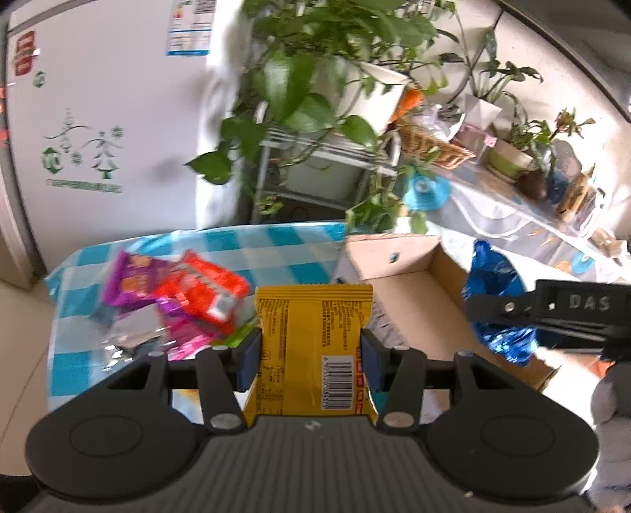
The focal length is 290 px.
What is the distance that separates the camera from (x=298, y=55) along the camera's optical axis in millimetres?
287

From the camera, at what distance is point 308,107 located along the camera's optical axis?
0.334 m

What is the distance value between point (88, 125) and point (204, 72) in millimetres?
230

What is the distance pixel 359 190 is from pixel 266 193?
0.756 feet

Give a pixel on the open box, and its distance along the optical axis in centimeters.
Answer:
[409, 307], 40.4 centimeters

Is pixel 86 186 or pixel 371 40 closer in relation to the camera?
pixel 371 40

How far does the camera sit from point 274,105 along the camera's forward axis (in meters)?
0.304

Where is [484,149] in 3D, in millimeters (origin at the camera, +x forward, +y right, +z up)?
(677, 481, 323)

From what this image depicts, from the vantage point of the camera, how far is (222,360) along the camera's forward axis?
99 millimetres

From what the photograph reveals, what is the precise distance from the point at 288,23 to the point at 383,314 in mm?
429

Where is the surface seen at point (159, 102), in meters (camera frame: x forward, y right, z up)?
(0.329, -0.216, 0.229)

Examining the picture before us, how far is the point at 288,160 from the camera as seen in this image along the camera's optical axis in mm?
414

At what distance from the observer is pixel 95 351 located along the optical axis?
0.823ft

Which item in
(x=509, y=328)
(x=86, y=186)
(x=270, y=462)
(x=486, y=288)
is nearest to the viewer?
(x=270, y=462)

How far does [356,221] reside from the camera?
49.2 cm

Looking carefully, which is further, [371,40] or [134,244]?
[134,244]

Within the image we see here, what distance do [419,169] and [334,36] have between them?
297mm

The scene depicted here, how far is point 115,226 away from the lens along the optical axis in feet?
1.529

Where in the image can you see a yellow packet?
(313, 343)
